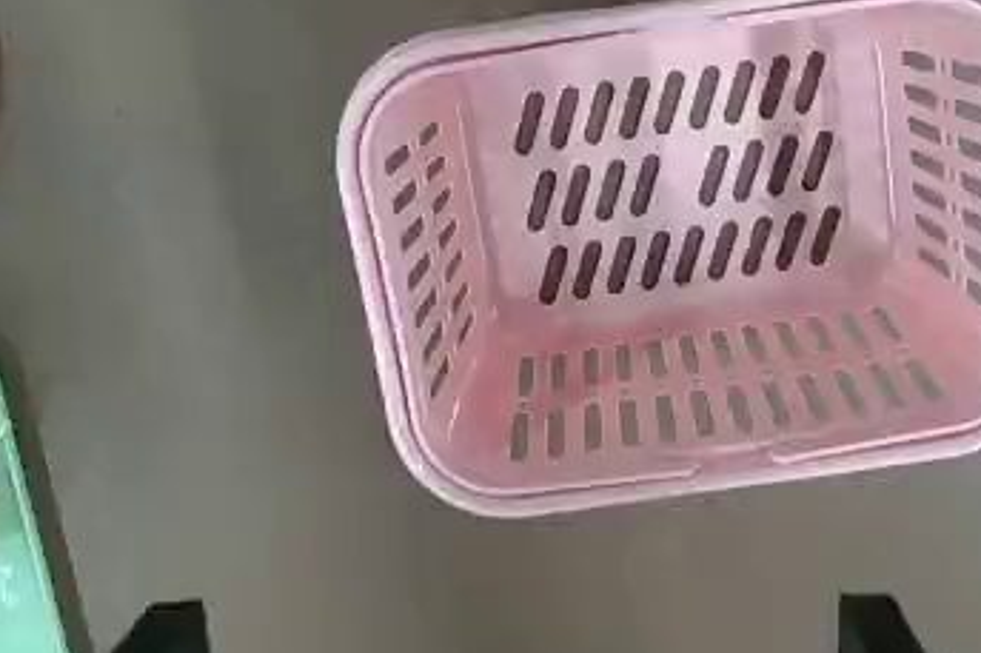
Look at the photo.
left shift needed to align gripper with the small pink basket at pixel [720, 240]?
no
